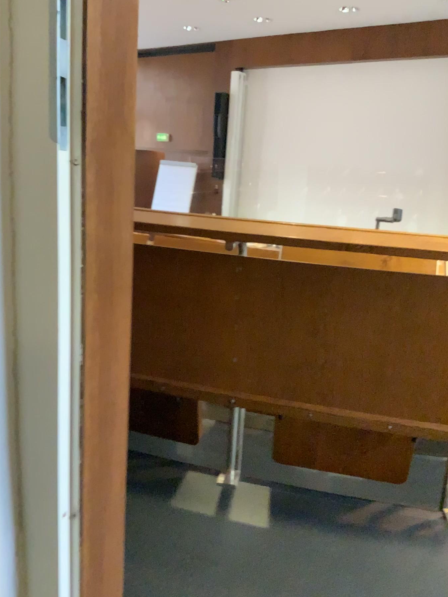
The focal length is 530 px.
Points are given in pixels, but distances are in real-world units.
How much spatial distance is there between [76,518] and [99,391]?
0.15 metres

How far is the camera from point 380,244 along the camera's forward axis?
120 centimetres

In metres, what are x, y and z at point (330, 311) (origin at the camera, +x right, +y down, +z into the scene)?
(0.28, 0.04, 1.40)

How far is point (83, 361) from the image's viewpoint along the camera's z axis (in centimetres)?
58

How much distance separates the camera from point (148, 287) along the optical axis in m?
1.52

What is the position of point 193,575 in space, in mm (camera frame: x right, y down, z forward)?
(-69, 626, 1210)

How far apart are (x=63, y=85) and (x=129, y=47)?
117 mm

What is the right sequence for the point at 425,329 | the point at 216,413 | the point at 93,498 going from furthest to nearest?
the point at 216,413 > the point at 425,329 > the point at 93,498

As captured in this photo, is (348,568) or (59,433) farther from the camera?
(348,568)

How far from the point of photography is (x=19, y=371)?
1.80 ft

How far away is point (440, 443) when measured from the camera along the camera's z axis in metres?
2.15

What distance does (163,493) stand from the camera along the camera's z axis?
151cm

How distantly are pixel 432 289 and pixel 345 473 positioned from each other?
2.30 ft

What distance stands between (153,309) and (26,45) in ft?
3.59

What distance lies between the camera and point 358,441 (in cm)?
160

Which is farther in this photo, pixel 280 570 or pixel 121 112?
pixel 280 570

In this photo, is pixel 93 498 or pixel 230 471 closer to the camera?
pixel 93 498

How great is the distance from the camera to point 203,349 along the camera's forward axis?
153cm

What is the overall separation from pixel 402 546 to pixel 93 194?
126 centimetres

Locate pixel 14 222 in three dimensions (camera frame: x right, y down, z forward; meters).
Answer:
(-0.20, -0.07, 0.52)

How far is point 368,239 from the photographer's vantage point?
1.20 metres

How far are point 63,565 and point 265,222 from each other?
906 millimetres

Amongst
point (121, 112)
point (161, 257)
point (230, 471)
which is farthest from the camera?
point (230, 471)
